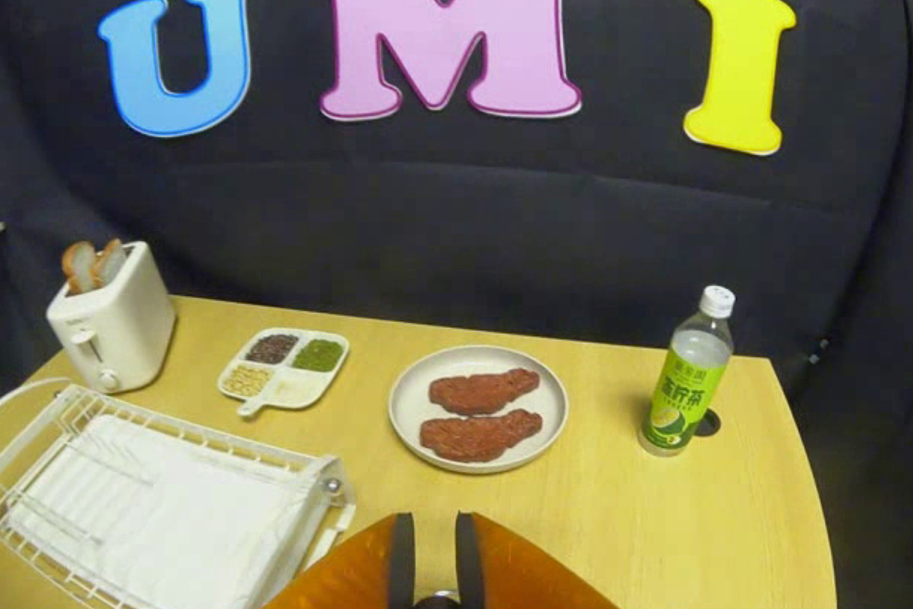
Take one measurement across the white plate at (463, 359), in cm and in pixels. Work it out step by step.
Actual size: about 19.5 cm
Edges: (389, 409), (566, 409)
Apparent size = 566 - 389 = 177 px
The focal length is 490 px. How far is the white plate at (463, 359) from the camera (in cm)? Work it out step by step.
Distance from the camera = focal length * actual size / apparent size = 490 * 19.5 / 177 = 54.0 cm
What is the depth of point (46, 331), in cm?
88.5
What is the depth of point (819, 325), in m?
0.704
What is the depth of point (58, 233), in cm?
80.6
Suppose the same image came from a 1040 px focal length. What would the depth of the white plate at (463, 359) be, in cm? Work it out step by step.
Distance from the camera = focal length * actual size / apparent size = 1040 * 19.5 / 177 = 114.6 cm
